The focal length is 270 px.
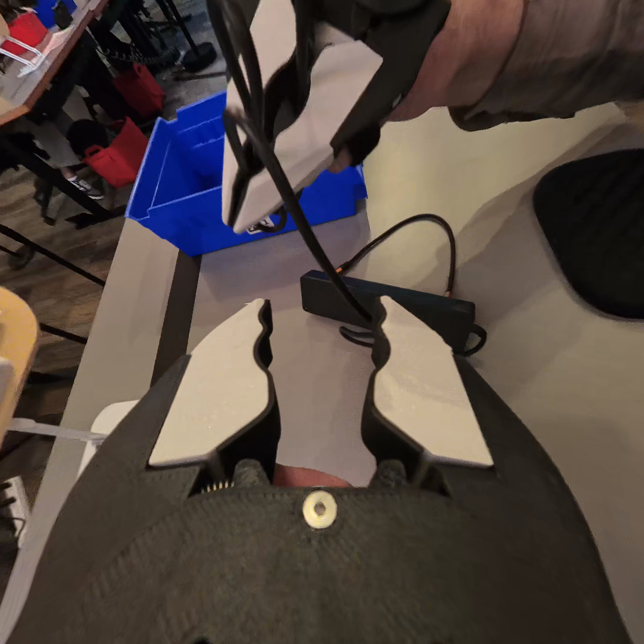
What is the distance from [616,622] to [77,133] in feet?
9.925

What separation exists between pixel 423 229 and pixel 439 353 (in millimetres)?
283

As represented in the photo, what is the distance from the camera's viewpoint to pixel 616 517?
0.627 ft

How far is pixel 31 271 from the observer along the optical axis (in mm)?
2088

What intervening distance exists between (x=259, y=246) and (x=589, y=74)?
354mm

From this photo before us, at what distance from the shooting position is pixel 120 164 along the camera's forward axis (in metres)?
2.054

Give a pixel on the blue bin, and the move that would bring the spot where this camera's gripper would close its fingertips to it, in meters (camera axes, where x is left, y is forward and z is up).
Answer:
(180, 212), offset (0.175, 0.193, 0.125)

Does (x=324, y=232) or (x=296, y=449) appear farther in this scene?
(x=324, y=232)

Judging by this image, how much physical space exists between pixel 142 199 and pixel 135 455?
16.10 inches

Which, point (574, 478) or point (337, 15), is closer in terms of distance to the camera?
point (337, 15)

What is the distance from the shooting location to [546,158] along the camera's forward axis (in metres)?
0.324

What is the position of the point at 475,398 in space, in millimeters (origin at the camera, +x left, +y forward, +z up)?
(-42, 75, -21)

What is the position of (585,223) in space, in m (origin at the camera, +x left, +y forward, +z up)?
(-0.255, 0.262, 0.095)

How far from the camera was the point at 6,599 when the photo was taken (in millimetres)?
286

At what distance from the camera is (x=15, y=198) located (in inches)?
108.51

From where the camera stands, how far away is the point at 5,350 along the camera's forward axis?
0.192m

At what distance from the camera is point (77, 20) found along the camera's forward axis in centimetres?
181.7

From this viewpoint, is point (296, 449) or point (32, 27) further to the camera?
point (32, 27)
